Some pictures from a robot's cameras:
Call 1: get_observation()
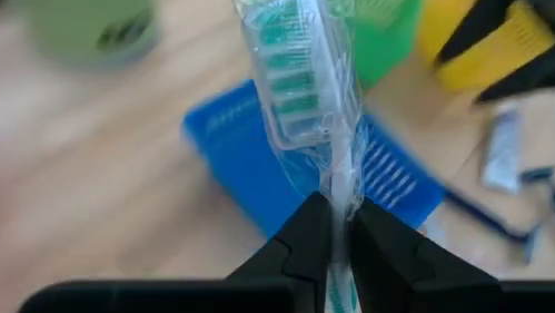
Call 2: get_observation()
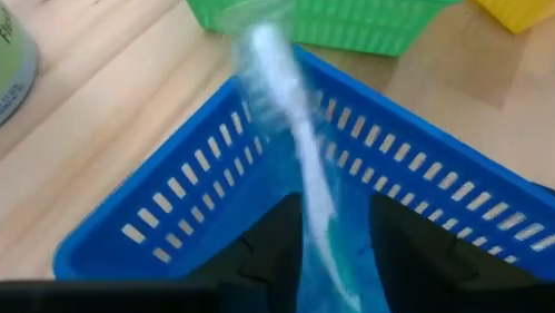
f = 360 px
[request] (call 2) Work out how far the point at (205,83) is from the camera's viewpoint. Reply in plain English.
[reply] The distance between the camera and the point at (205,83) comes out to 8.2 inches.
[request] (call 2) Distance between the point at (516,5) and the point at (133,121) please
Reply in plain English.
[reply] The distance of the point at (516,5) from the point at (133,121) is about 9.7 inches.
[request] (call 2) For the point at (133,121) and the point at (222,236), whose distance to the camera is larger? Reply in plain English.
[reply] Of the point at (133,121) and the point at (222,236), the more distant from the viewpoint is the point at (133,121).
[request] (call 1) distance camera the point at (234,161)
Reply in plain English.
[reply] Along the camera's viewing axis, the point at (234,161) is 11.3 inches out.
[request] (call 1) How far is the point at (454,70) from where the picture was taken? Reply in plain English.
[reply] From where the picture was taken, the point at (454,70) is about 14.0 inches away.
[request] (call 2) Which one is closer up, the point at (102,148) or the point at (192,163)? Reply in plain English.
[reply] Of the point at (102,148) and the point at (192,163), the one in front from the camera's view is the point at (192,163).
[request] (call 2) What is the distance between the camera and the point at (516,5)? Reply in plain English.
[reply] The point at (516,5) lies at roughly 8.7 inches from the camera.
